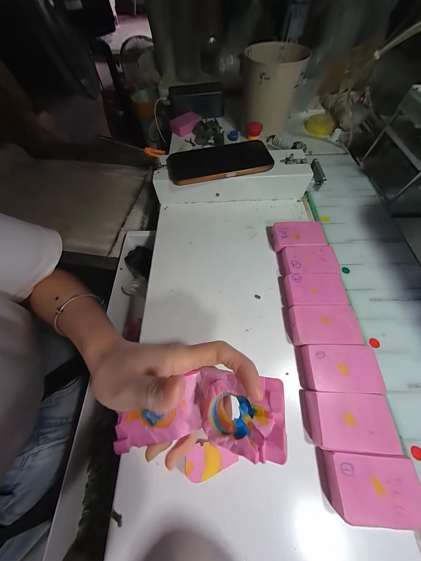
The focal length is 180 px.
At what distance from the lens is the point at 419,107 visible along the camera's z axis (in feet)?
0.855

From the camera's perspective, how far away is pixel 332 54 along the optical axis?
0.468 meters

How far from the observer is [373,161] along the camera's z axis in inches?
14.51

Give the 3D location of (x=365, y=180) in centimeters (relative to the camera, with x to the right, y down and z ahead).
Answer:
(28.2, -18.1, 32.7)

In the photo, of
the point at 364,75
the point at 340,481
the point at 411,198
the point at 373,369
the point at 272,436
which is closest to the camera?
the point at 272,436

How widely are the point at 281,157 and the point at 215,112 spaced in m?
0.272

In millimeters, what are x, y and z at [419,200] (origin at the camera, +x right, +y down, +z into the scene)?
(367, -140, 317)

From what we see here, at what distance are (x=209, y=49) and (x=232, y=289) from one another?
2.490 feet

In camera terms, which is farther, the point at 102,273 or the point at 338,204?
the point at 102,273

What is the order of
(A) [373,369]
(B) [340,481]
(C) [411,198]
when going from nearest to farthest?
(B) [340,481], (A) [373,369], (C) [411,198]

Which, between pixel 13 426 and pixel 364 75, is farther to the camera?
pixel 364 75

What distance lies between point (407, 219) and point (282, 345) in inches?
12.37

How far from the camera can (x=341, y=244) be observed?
0.885 feet

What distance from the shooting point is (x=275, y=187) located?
30.5 cm

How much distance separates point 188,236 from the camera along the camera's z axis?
29.2 centimetres

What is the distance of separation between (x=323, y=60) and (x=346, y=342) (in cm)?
71.9

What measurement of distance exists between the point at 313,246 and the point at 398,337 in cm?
14.3

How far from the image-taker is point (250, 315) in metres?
0.232

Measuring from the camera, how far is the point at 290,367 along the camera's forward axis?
205 millimetres

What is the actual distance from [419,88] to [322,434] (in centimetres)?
47.4

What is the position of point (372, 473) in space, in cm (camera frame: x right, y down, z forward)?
(13.7, 16.3, 15.2)

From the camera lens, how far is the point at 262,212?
312 millimetres

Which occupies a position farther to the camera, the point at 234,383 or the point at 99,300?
the point at 99,300
